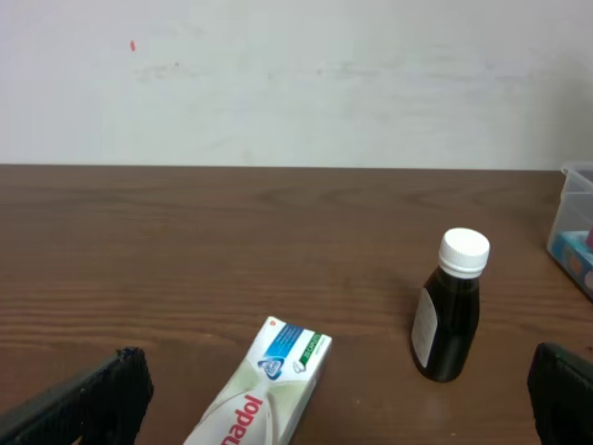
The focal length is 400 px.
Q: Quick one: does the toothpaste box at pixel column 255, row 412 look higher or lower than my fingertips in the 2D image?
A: lower
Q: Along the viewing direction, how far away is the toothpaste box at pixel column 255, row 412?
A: 9.3 inches
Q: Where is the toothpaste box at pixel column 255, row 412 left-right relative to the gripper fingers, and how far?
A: left 1.7 inches
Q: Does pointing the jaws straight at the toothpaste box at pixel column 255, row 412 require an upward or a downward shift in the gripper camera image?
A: down
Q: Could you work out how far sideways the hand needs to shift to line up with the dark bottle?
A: right 3.1 inches
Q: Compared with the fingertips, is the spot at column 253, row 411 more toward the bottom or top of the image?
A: bottom
